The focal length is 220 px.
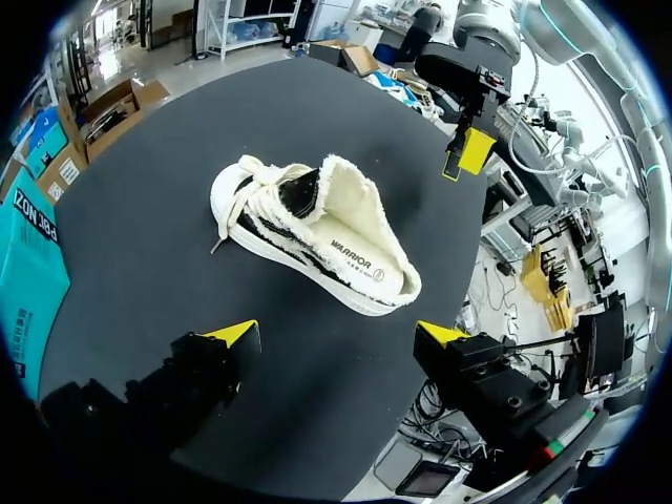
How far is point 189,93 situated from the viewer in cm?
32.6

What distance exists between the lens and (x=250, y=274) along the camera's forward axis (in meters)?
0.230

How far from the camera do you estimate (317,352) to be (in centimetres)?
21.6

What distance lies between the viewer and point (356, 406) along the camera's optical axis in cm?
20.0

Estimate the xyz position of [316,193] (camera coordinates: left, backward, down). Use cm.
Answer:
(1.5, -14.9, -3.6)

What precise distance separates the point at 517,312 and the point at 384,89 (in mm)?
1935

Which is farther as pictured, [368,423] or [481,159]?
[368,423]

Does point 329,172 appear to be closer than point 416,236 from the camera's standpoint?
Yes

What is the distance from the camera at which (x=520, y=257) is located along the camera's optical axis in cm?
136.1

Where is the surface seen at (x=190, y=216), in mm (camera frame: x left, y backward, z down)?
(184, -232, -37)

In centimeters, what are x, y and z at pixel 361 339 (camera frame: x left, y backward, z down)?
(-2.7, -23.5, 10.5)

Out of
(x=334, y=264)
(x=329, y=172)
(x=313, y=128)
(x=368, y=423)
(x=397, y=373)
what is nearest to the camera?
(x=329, y=172)

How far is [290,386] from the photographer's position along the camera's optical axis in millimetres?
193

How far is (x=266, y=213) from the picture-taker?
0.183 meters

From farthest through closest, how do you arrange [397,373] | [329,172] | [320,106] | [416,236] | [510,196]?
[510,196] → [320,106] → [416,236] → [397,373] → [329,172]

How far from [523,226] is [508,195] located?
1.078 ft

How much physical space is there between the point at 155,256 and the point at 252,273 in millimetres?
128

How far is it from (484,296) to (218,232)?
65.32 inches

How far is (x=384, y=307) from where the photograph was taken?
0.220 metres

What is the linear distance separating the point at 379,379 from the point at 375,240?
0.161 m

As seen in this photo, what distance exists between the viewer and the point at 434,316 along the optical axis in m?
0.272

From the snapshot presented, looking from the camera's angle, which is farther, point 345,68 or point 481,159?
point 345,68
